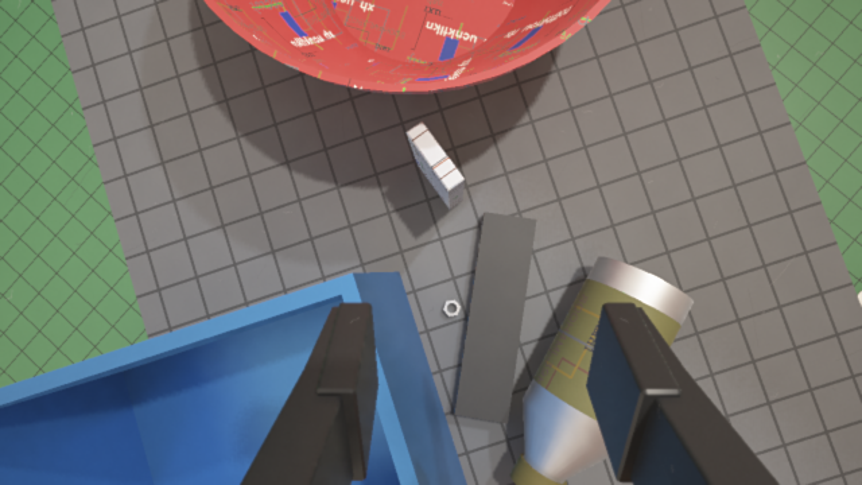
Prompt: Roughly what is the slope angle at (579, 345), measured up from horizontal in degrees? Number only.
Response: 46

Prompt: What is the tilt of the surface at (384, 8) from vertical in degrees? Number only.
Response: 90

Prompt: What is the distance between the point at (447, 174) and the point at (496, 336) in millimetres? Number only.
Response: 116

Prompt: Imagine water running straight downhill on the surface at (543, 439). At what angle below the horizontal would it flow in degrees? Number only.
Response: 46

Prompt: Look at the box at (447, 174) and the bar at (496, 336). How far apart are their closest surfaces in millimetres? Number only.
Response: 16

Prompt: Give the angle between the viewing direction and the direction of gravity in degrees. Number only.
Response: 4

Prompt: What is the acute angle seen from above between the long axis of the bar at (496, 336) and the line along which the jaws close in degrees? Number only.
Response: 81

